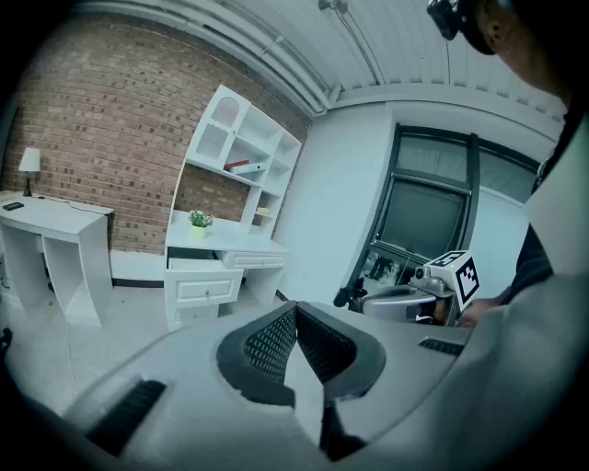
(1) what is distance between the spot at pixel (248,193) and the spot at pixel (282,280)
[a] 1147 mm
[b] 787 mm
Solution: a
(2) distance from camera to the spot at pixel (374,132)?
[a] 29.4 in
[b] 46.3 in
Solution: b
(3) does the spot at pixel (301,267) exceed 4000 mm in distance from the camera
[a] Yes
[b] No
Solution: b
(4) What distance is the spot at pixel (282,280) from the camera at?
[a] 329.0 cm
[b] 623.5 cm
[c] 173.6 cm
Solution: c
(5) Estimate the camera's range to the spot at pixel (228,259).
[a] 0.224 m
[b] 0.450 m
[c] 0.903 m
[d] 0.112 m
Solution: c
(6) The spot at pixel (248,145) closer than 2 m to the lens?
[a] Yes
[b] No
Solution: a
